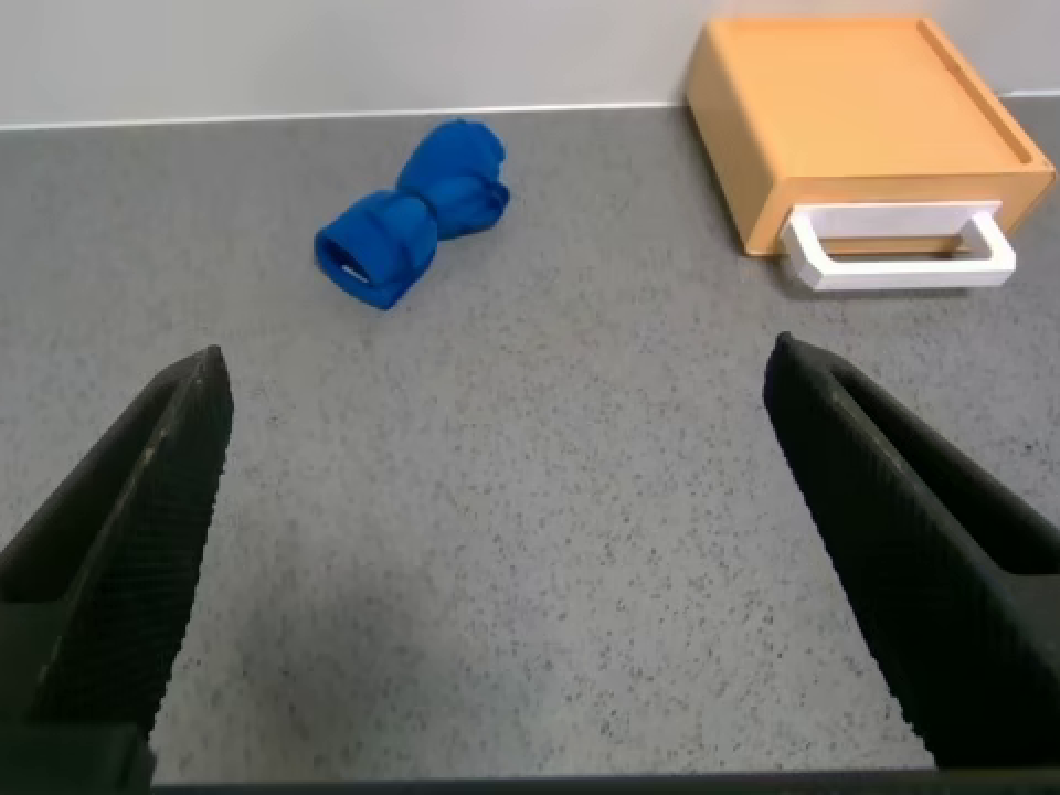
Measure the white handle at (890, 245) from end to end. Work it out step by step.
Actual size ≈ 14.9 cm
Opposite edges: (787, 248), (1008, 243)
Size in pixels = √((1008 − 787)² + (248 − 243)²) = 221 px
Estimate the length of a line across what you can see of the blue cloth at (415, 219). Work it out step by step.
Actual size ≈ 17.1 cm
Opposite edges: (340, 287), (500, 144)
Size in pixels = √((500 − 340)² + (287 − 144)²) = 215 px
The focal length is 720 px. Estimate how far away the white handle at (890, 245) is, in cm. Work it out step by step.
Depth = focal length × actual size ÷ size in pixels = 720 × 14.9 ÷ 221 = 48.5 cm
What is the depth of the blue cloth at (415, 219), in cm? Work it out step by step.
Depth = focal length × actual size ÷ size in pixels = 720 × 17.1 ÷ 215 = 57.3 cm
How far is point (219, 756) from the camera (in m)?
0.350
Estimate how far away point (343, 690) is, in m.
0.368
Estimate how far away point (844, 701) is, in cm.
36.4
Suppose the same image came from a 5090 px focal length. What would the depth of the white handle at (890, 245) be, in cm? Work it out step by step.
Depth = focal length × actual size ÷ size in pixels = 5090 × 14.9 ÷ 221 = 343.2 cm
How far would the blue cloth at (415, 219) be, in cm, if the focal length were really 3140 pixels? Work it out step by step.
Depth = focal length × actual size ÷ size in pixels = 3140 × 17.1 ÷ 215 = 249.7 cm
